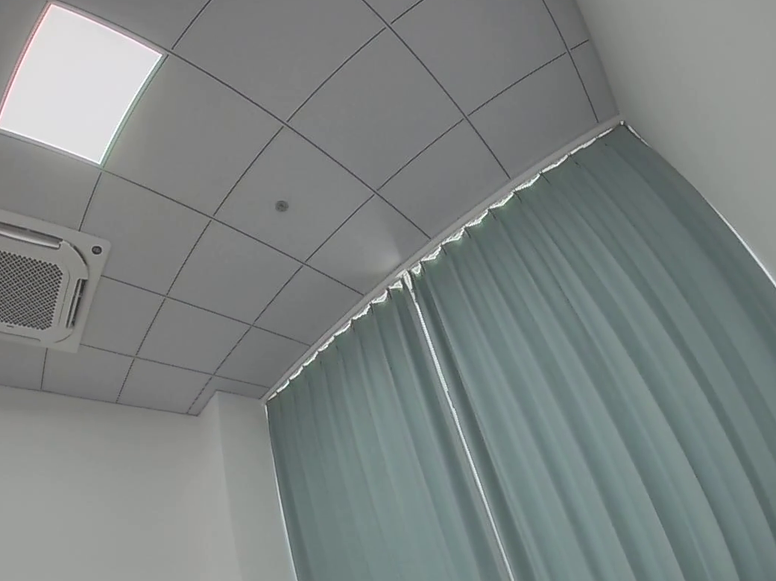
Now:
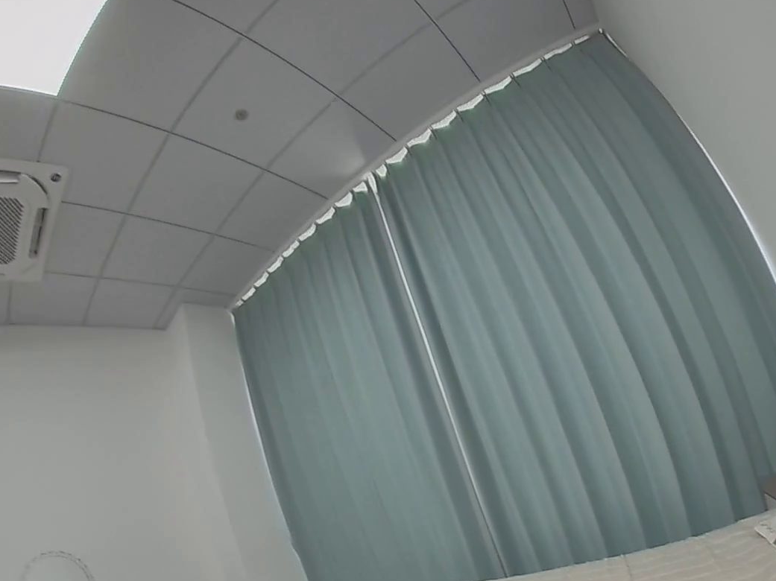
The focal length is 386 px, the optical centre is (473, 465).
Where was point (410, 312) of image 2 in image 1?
[447, 410]
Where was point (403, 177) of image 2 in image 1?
[438, 275]
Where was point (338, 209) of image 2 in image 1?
[374, 306]
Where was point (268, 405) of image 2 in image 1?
[297, 500]
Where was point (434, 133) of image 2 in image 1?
[468, 231]
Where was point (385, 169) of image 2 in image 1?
[420, 267]
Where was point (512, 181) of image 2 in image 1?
[547, 276]
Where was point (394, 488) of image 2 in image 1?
out of view
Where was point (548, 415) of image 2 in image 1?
[596, 516]
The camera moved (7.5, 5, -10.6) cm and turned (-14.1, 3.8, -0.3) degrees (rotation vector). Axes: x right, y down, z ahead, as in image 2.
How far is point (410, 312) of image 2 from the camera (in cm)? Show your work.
In image 1: (447, 410)
Lens distortion: small
With the camera's turn undone = (447, 410) rotated by (14.1, -3.8, 0.3) degrees = (419, 306)
Shift in x = 419 - 410 = 9 px, too small to triangulate
Estimated depth: about 204.4 cm
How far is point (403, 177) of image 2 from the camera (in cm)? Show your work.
In image 1: (438, 275)
Lens distortion: too large to triangulate
Estimated depth: about 196.4 cm
